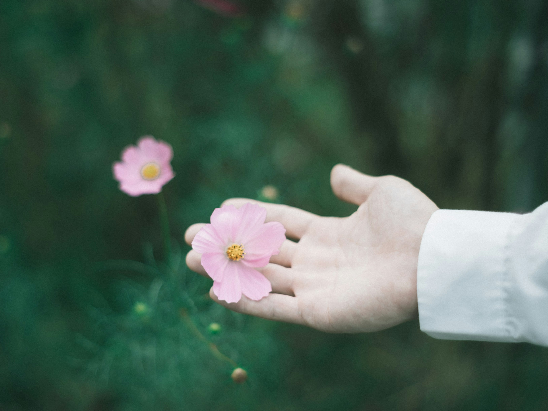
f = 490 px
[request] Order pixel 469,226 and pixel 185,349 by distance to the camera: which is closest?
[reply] pixel 469,226
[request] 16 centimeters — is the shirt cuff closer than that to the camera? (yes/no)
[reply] no
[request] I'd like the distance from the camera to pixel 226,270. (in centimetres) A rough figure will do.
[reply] 37 centimeters
